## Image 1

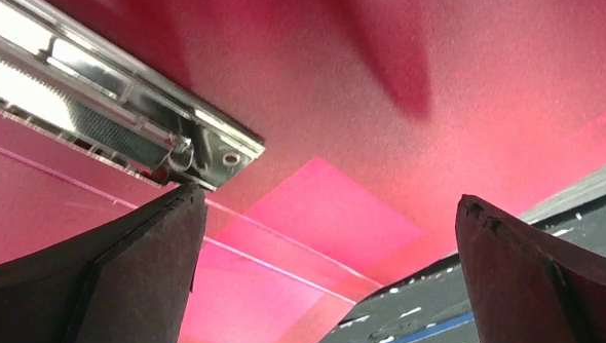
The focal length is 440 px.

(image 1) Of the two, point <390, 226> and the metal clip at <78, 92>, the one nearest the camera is the metal clip at <78, 92>.
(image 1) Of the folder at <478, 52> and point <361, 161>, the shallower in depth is the folder at <478, 52>.
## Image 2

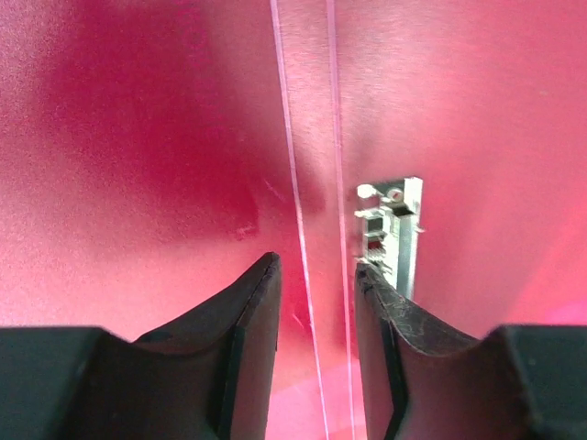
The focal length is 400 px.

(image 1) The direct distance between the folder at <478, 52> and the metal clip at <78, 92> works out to 12.1 cm.
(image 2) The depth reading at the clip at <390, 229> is 17.8 cm.
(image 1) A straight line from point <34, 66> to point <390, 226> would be 14.2 cm long.
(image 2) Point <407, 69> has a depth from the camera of 14.2 cm.
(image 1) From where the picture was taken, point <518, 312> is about 9.6 cm away.
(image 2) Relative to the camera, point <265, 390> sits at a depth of 11.3 cm.
